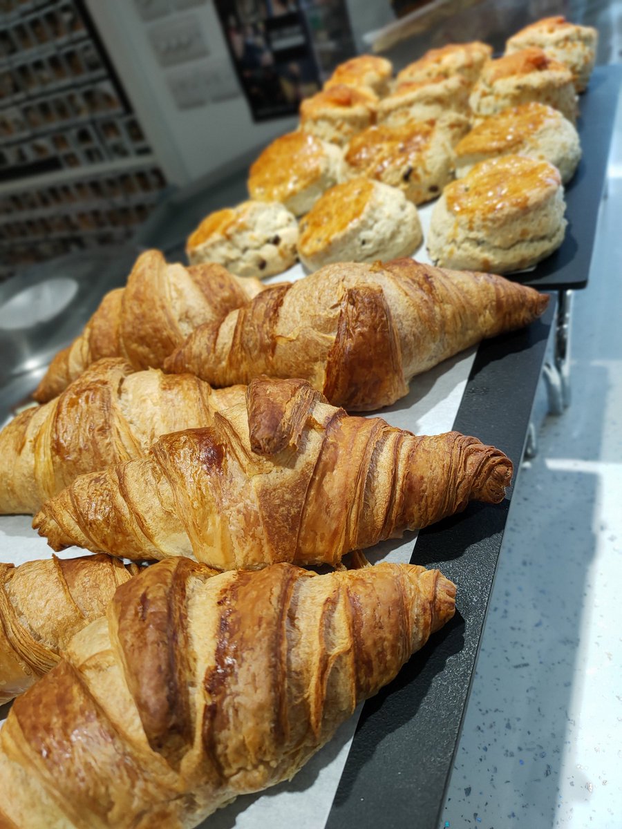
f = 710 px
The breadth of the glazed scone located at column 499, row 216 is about 7 cm.
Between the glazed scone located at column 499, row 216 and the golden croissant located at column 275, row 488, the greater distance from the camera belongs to the glazed scone.
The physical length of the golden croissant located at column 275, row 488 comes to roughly 16 cm.
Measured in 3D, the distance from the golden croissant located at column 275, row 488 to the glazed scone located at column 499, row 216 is 19 cm.
